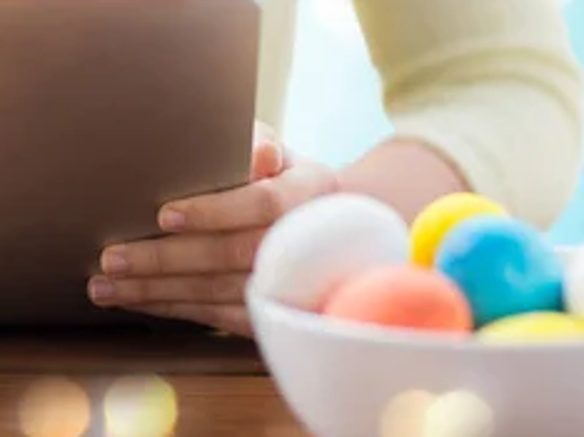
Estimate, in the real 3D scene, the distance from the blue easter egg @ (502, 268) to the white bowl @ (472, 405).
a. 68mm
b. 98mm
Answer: a. 68mm
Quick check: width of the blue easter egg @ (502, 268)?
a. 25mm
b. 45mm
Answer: b. 45mm
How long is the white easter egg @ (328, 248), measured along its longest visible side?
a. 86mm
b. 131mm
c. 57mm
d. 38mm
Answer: c. 57mm
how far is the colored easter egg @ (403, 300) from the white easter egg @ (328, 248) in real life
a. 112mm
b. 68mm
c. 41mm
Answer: c. 41mm
